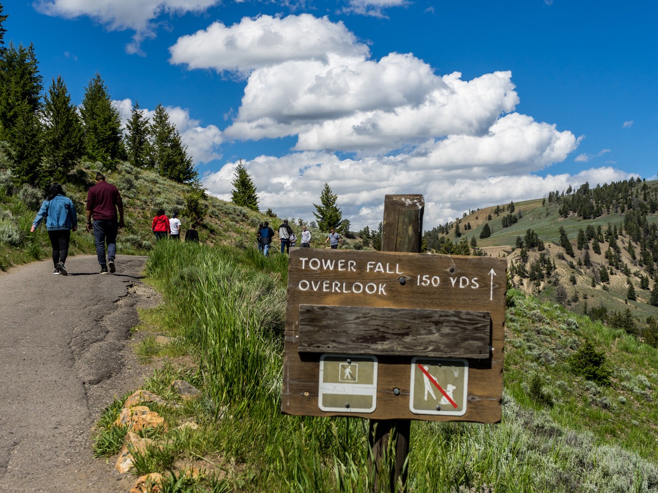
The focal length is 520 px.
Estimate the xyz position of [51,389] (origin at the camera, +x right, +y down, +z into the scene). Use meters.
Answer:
(-2.44, 1.26, 4.37)

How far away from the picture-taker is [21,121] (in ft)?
67.2

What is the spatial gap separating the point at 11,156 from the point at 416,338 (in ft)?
77.4

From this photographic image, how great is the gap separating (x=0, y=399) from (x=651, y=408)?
22357mm

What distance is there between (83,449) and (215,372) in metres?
1.09

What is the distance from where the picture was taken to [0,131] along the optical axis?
85.8 ft

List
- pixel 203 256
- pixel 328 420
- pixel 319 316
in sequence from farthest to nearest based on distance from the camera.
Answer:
pixel 203 256 > pixel 328 420 > pixel 319 316

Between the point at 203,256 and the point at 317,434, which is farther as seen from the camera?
the point at 203,256

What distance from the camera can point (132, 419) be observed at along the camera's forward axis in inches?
144

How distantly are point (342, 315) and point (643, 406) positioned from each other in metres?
22.2

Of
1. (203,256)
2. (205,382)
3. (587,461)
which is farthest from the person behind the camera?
(203,256)

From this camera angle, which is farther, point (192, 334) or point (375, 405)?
point (192, 334)

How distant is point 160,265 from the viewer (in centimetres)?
1001

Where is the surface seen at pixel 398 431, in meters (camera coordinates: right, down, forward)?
(0.35, 0.96, 2.70)

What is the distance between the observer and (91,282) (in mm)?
9083

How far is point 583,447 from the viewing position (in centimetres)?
823

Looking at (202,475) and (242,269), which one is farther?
(242,269)

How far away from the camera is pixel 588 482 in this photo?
522 centimetres

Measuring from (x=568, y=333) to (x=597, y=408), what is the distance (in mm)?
4948

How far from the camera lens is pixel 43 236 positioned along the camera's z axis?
13.8m

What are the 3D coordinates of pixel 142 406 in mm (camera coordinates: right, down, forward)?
(-1431, 1229, 3856)

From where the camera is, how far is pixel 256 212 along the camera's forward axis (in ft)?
149

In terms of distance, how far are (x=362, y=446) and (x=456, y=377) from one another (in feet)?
3.06
